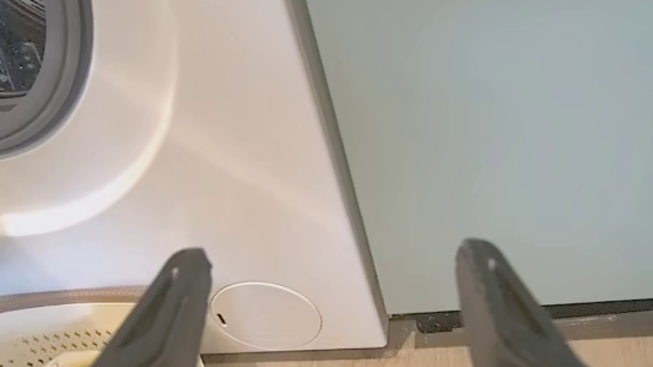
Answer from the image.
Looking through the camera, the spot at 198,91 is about 41 centimetres away.
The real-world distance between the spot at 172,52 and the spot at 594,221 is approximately 33 centimetres.
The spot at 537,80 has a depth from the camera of 38 centimetres.
